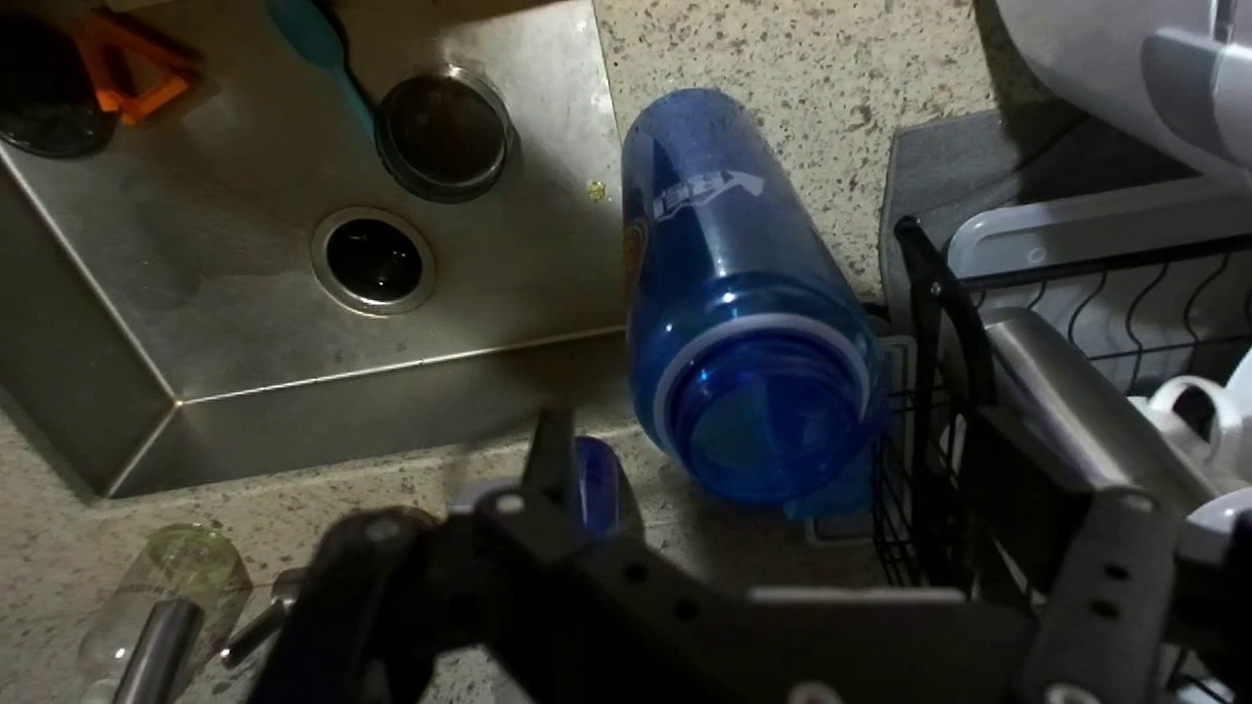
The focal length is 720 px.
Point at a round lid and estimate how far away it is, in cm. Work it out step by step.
Location: (767, 392)
Edge pixels: (669, 420), (860, 417)
Span in the image = sqrt((860 - 669)^2 + (420 - 417)^2) = 191 px
Real span: about 6.5 cm
Distance from the camera = focal length * real span / span in the image = 720 * 6.5 / 191 = 24.5 cm
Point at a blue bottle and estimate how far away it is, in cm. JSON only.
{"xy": [754, 348], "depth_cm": 23.4}
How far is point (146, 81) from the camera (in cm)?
58.2
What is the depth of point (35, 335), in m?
0.618
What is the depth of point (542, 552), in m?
0.100
